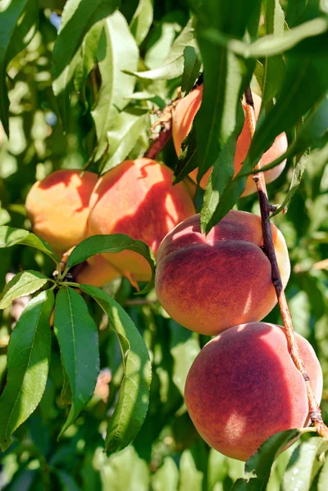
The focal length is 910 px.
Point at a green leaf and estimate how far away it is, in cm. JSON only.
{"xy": [131, 378], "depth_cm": 50.0}
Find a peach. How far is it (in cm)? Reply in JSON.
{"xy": [248, 388], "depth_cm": 50.8}
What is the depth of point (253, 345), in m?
0.520
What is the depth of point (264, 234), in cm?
55.1
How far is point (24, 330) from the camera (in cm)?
50.5
